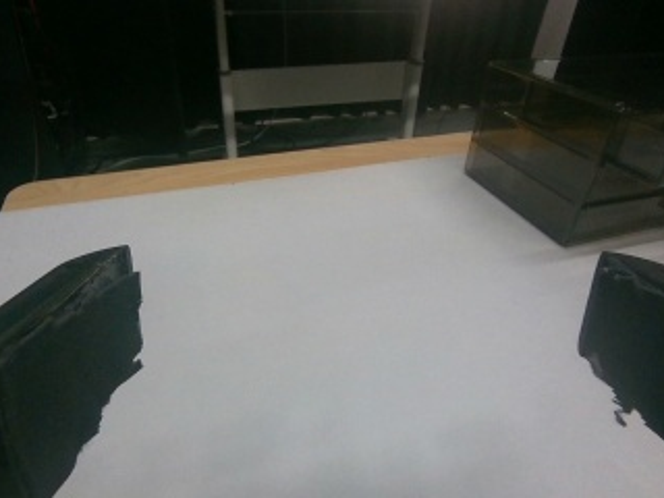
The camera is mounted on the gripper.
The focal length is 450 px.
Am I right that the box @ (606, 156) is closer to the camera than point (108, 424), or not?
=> no
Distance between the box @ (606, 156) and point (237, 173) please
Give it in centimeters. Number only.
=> 31
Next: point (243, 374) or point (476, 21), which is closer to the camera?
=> point (243, 374)
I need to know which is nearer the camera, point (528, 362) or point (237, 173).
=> point (528, 362)
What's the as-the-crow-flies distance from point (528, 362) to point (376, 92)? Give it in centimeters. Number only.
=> 180
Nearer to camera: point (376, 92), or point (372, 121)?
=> point (376, 92)
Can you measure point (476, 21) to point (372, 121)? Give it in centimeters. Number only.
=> 72
